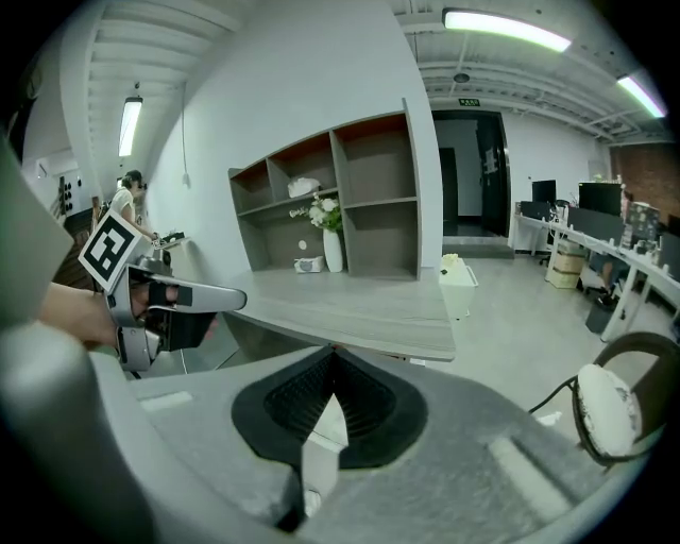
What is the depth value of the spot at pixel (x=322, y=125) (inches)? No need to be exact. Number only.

21

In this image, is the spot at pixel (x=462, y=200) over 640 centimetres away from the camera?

no

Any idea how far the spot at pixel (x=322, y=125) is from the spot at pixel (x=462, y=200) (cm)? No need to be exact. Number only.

389

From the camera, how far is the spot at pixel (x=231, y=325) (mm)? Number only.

746

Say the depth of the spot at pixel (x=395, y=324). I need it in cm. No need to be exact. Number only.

35

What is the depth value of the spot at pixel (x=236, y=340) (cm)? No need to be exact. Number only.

79

